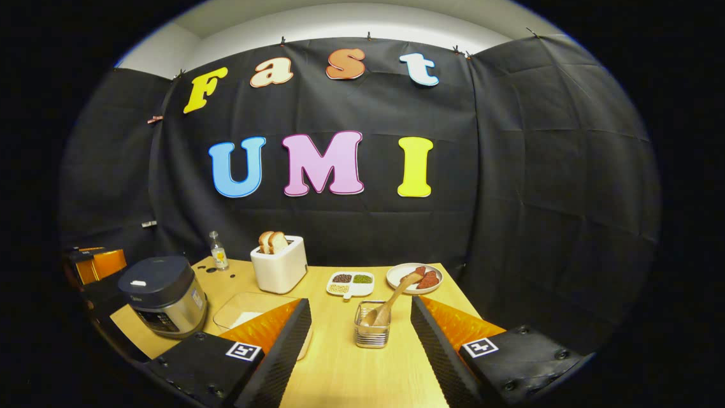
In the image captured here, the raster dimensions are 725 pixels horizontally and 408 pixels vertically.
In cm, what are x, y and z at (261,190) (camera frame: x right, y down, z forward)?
(-47.6, -7.3, 88.2)

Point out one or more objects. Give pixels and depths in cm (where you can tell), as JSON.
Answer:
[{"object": "wire chopstick holder", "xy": [371, 333]}, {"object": "plate", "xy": [397, 276]}, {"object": "wooden table", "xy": [344, 371]}, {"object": "small bottle", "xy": [218, 251], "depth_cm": 71.6}, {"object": "rice cooker", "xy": [163, 294]}]

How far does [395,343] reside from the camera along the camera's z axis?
0.37m

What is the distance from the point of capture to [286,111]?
844 mm

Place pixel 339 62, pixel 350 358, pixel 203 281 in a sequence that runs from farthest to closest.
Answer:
pixel 339 62
pixel 203 281
pixel 350 358

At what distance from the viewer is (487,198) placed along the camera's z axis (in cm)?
94.1

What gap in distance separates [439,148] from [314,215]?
712 millimetres

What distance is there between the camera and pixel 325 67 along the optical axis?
0.83 meters

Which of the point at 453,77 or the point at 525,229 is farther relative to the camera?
the point at 453,77

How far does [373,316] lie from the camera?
40.1cm

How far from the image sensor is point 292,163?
0.88m

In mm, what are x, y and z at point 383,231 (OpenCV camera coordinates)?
(102, 145, 959)

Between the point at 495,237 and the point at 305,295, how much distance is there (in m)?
0.94

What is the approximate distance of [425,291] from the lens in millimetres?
588

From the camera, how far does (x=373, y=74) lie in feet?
2.82

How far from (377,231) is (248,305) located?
2.196 feet

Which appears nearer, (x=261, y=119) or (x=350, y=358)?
(x=350, y=358)

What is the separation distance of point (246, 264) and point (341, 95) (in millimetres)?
1034
